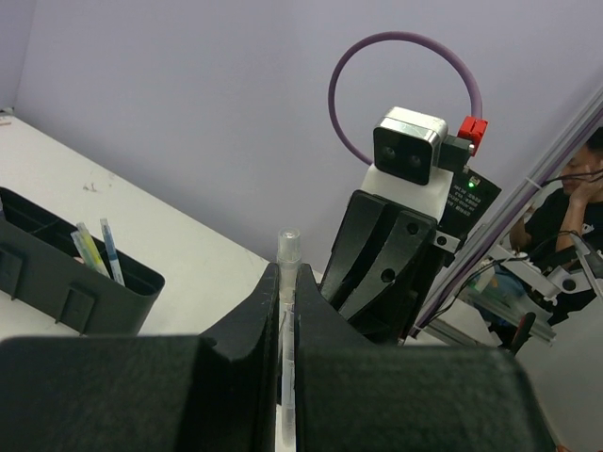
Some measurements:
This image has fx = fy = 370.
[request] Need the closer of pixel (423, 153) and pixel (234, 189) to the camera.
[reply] pixel (423, 153)
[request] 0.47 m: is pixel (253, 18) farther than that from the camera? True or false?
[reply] True
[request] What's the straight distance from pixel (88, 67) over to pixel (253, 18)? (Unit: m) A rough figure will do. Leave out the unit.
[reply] 0.37
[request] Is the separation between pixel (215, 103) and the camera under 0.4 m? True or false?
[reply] False
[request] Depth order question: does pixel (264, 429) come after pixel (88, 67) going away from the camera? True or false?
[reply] False
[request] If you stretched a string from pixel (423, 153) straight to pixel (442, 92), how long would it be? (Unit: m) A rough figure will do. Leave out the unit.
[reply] 0.54
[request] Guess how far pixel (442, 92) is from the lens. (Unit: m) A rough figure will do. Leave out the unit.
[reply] 0.69
